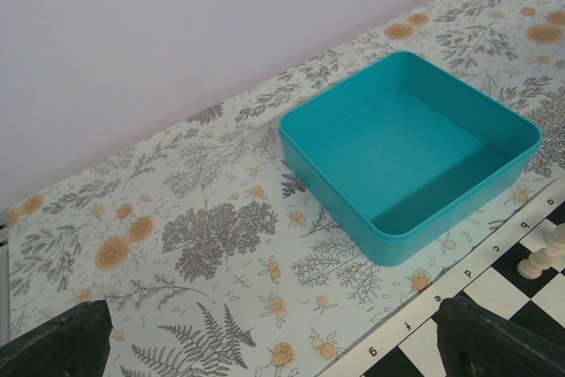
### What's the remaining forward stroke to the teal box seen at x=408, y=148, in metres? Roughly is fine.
0.31 metres.

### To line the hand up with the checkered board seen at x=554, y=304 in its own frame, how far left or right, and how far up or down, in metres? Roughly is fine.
Right: 0.23 metres, down: 0.13 metres.

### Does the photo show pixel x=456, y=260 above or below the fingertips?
Above.

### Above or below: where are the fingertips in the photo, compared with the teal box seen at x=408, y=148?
Below.

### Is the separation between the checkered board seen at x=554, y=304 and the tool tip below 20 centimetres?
No.

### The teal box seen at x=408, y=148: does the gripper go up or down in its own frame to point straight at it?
Down.

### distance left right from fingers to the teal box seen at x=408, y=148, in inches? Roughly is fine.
Right: 6 inches.

